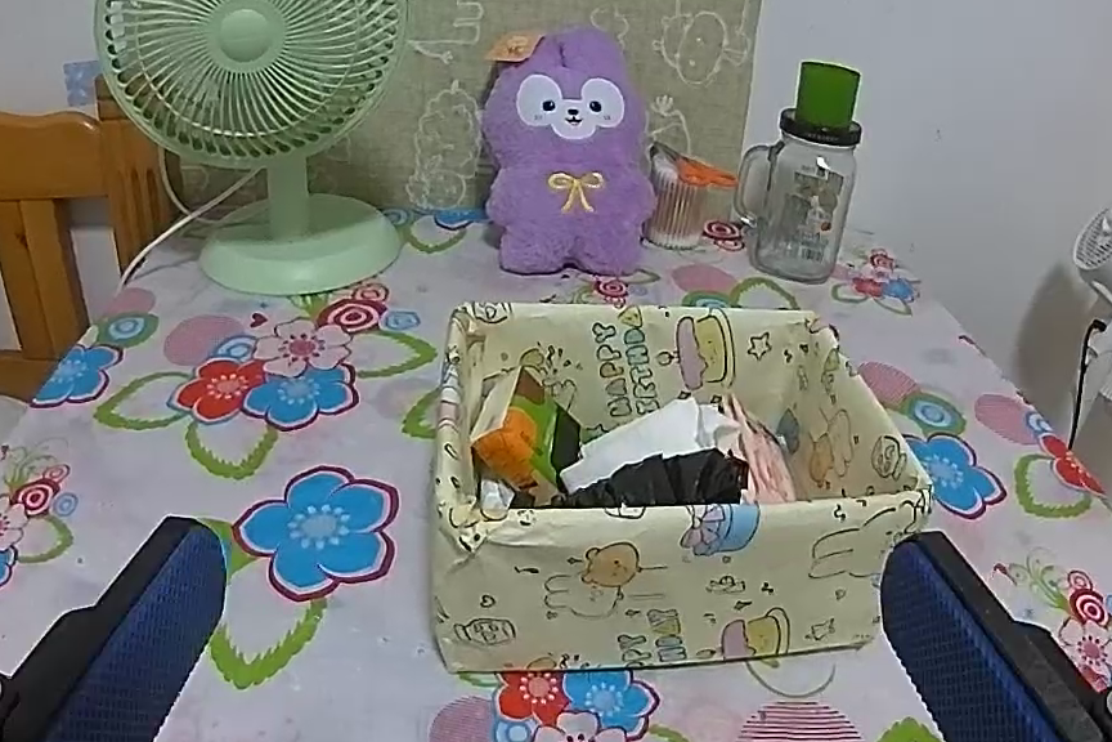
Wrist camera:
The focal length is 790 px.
**Question:** Looking at the purple plush, how wide is it?
**Answer:** 4.9 inches

**Question:** Which of the two, the purple plush or the yellow cartoon-print fabric bin, is further from the camera?
**Answer:** The purple plush

**Question:** Give me the direct distance from the yellow cartoon-print fabric bin at (x=722, y=581) to the purple plush at (x=573, y=197).
**Answer:** 15.7 inches

